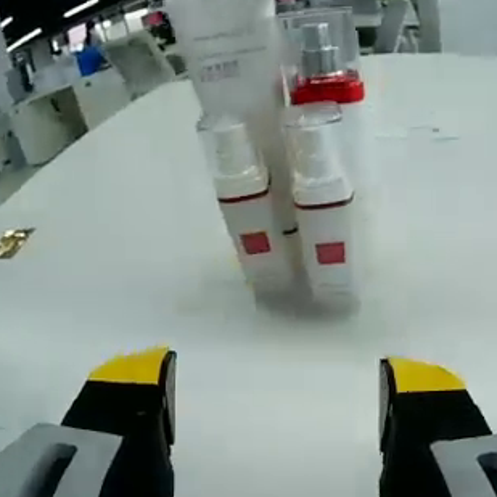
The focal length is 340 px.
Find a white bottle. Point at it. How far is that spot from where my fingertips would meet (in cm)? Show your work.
Where the fingertips would meet: pixel (303, 341), depth ≈ 12.8 cm
White bottle: pixel (240, 172), depth ≈ 17.0 cm
Ahead = object depth - fingertip depth = 17.0 - 12.8 = 4.2 cm
Right of the fingertips ≈ -2.8 cm
Down from the fingertips ≈ -7.0 cm
Straight-line distance = √(ahead² + right² + down²) = √(4.2² + (-2.8)² + (-7.0)²) = 8.6 cm
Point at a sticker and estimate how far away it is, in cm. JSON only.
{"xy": [254, 242], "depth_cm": 18.4}
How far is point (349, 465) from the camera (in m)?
0.119
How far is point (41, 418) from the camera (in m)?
0.150
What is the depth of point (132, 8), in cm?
469.5
